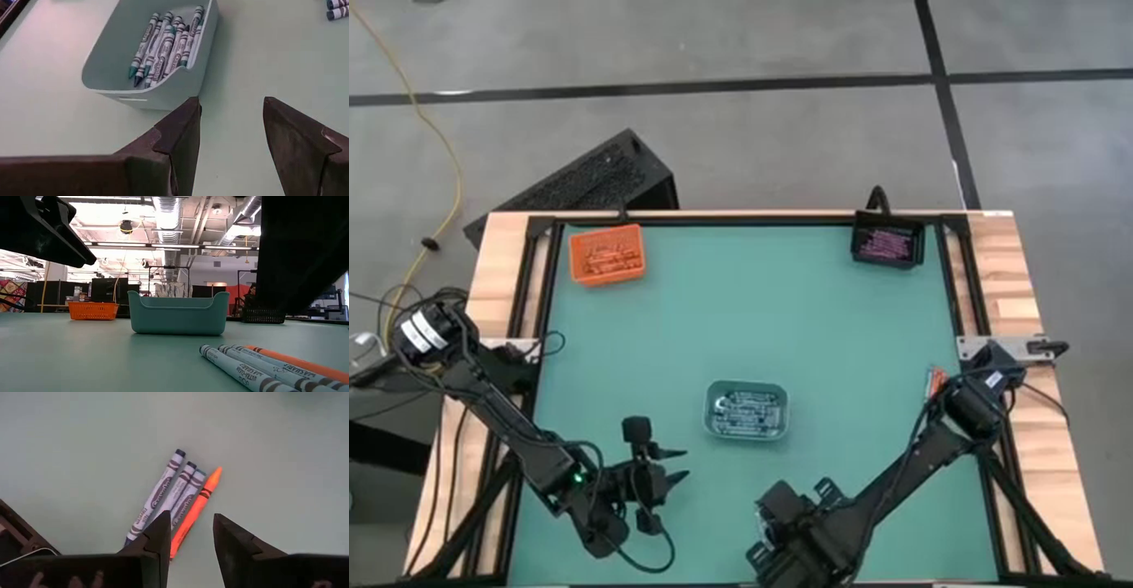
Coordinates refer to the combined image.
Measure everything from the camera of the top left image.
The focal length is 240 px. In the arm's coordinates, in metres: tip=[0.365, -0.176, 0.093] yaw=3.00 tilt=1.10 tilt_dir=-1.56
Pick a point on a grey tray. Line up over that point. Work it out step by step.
Grey tray: pixel (117, 77)
Where the gripper would land: (258, 166)
Gap right in the picture: about -0.129 m
Gap up in the picture: about 0.097 m
Picture right, in the arm's axes = (cos(yaw), sin(yaw)) = (cos(3.00), sin(3.00)) = (-0.990, 0.141)
Picture up, in the arm's axes = (-sin(yaw), cos(yaw)) = (-0.141, -0.990)
Move = gap right * picture right + gap up * picture up = -0.129 * (-0.990, 0.141) + 0.097 * (-0.141, -0.990) = (0.114, -0.114) m
New position = tip + move = (0.365, -0.176) + (0.114, -0.114) = (0.479, -0.290) m
Distance to move = sqrt(0.114^2 + (-0.114)^2) = 0.161 m
Lined up to begin with (within 0.02 m)? 0.161 >= 0.02, so no
